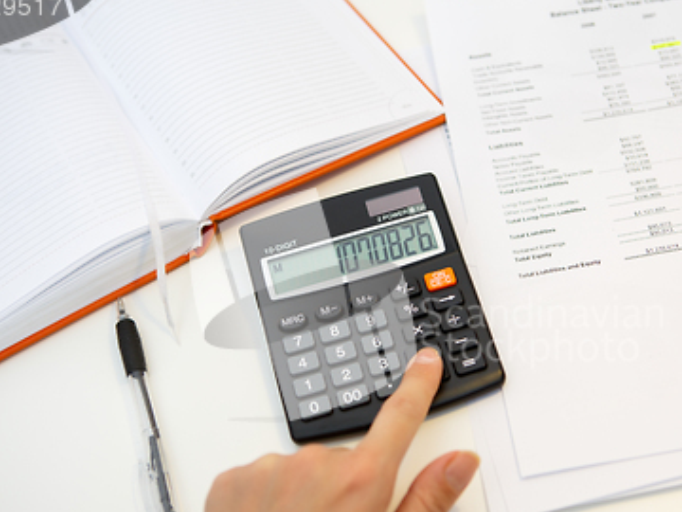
* **the black pen located at <150, 429> to the calculator display located at <353, 255> straight line:** 128 mm
* **the calculator keypad observed depth:** 322 mm
* **foreground pick, the spot at pixel <468, 146> vs the black pen located at <150, 429>:** the black pen located at <150, 429>
* **measured depth of the calculator located at <366, 304>:** 330 mm
* **Distance (the calculator keypad located at <379, 342>, the calculator located at <366, 304>):** 21 mm
